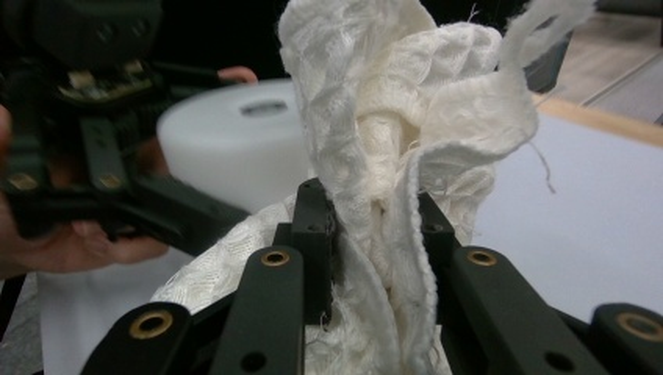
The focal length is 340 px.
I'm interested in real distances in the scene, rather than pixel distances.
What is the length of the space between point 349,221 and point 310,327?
27 millimetres

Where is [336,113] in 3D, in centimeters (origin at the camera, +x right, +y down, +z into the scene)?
(0.1, -1.7, 8.0)

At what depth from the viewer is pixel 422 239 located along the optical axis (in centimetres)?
7.6

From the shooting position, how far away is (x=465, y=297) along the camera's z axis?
0.064 m

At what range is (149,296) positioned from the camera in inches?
9.53

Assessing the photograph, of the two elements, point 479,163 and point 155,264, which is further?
point 155,264

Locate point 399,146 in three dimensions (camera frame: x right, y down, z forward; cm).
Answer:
(1.9, -1.1, 9.2)

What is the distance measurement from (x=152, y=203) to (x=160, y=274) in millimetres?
168

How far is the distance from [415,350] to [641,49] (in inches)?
118.13

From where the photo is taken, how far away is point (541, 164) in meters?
0.318

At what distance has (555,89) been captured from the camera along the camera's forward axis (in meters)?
1.817

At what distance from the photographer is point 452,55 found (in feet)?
0.305

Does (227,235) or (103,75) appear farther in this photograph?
(103,75)

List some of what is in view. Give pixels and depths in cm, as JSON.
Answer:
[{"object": "cloth", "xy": [407, 157], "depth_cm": 9.0}]

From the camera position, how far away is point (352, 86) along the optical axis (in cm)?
8.2

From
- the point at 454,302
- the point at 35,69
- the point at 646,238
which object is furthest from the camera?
the point at 646,238

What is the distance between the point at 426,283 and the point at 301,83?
0.056 meters

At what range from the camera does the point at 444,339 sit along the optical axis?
74 millimetres
